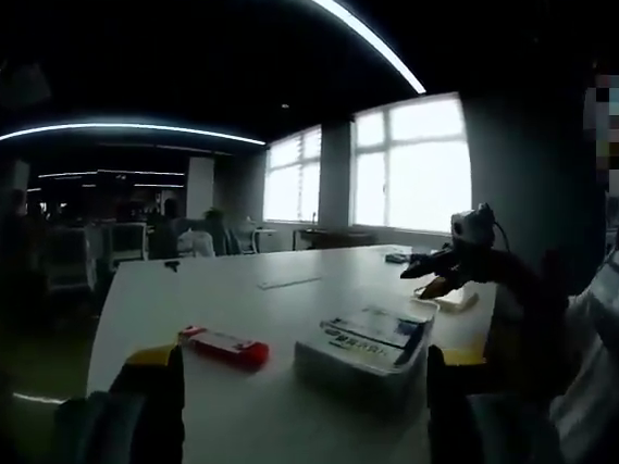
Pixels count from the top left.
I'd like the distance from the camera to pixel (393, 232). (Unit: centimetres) Approx. 283.6 cm.
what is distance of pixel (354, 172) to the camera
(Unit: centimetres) Approx. 334.8 cm.
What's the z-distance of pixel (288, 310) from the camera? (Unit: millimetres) Approx. 499 mm.
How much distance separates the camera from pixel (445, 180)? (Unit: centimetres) Approx. 228.8 cm.
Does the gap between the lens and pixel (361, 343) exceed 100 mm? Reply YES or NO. YES.
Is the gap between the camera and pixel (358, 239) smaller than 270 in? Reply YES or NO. YES.
